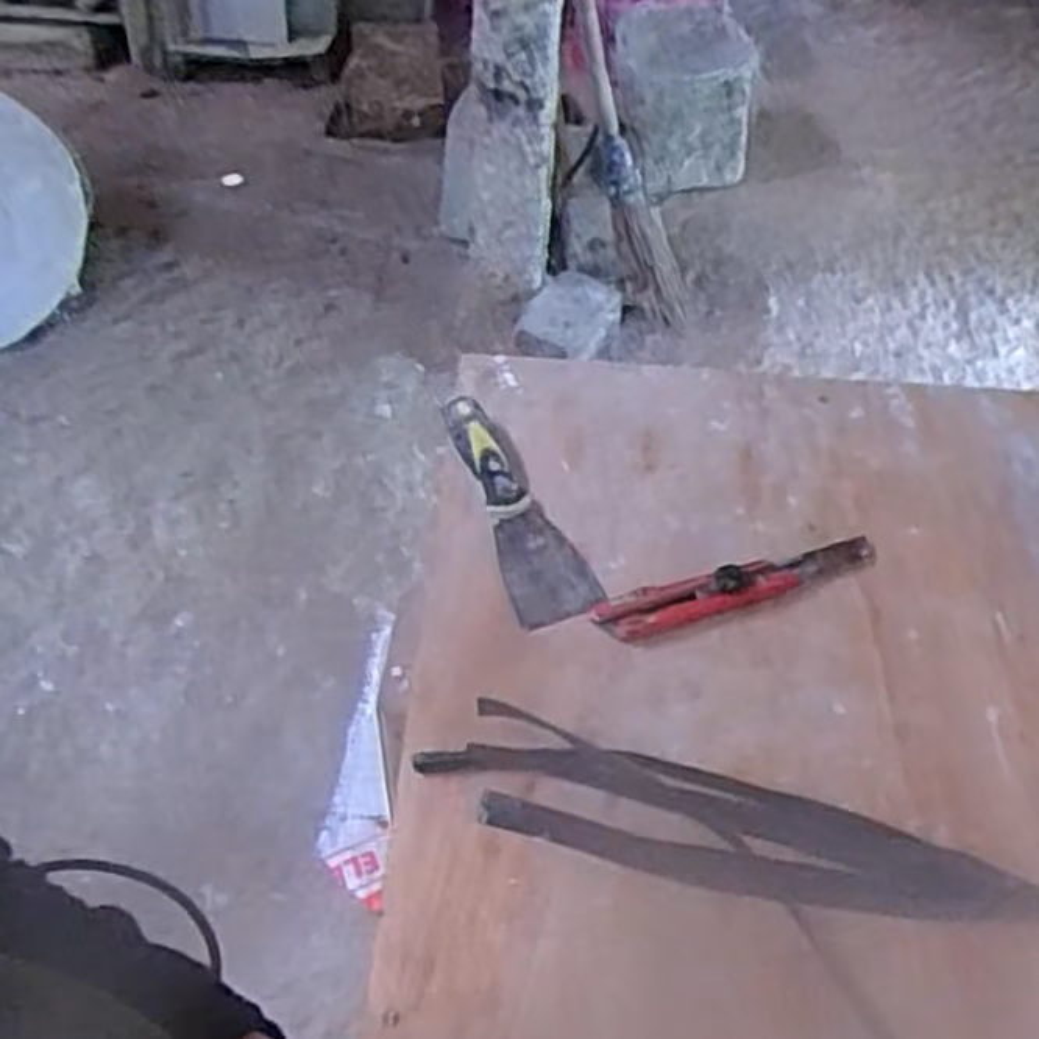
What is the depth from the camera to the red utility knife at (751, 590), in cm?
71.4
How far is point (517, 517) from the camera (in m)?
0.736
